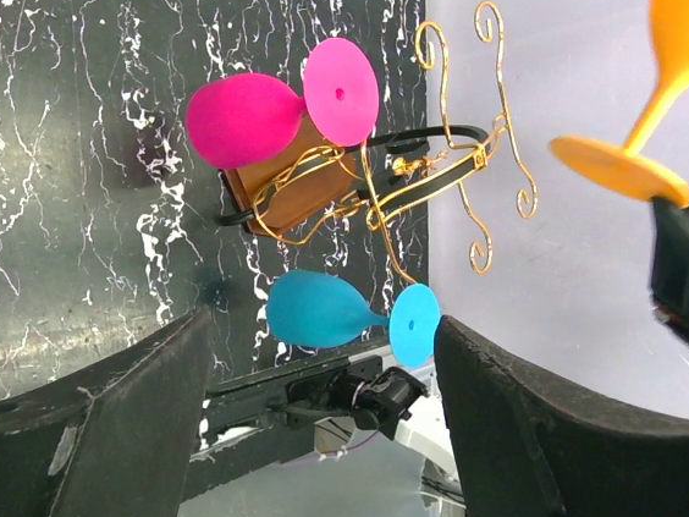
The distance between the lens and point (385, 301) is 81.9 cm.
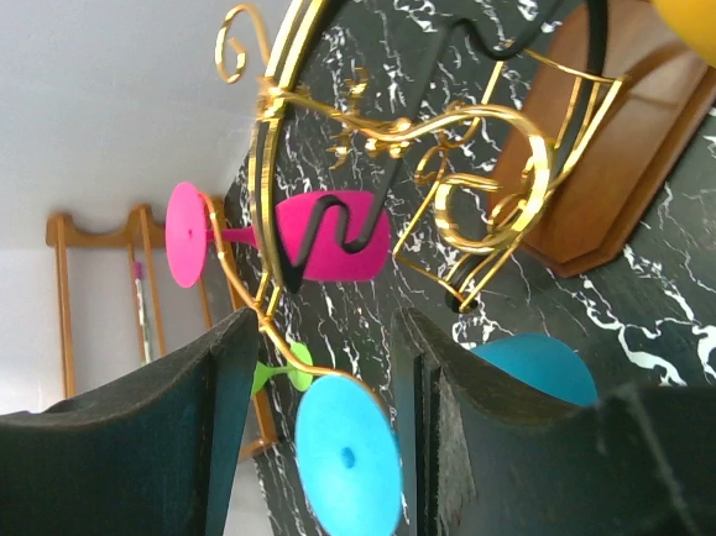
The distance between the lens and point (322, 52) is 68.8 cm.
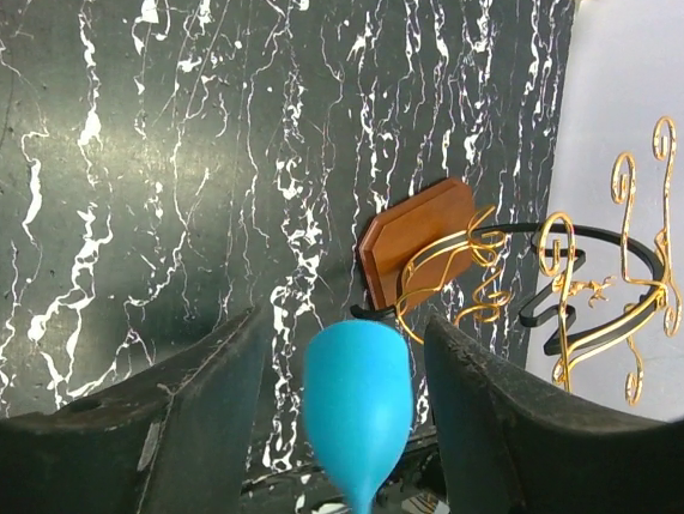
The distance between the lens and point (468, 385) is 9.2 cm.
